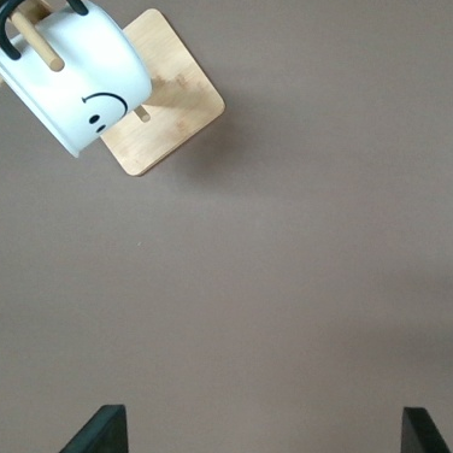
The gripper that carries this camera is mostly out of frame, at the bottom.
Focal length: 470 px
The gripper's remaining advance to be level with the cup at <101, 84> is 0.196 m.
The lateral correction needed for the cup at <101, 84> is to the left.
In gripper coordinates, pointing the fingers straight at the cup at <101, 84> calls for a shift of 0.133 m left and 0.173 m up.
